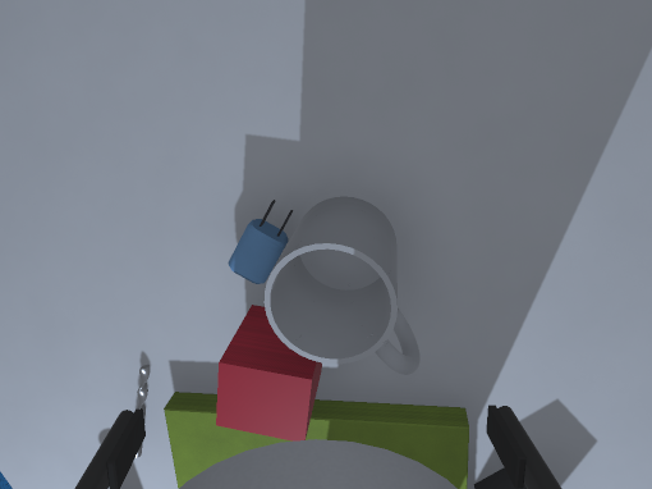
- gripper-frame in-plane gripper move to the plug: left 3.4cm, up 0.8cm
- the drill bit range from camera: 37.2cm
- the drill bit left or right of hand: left
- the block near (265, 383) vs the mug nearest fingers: the block
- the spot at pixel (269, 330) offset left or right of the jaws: left 2.9cm
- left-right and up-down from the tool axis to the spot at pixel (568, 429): right 17.2cm, down 12.0cm
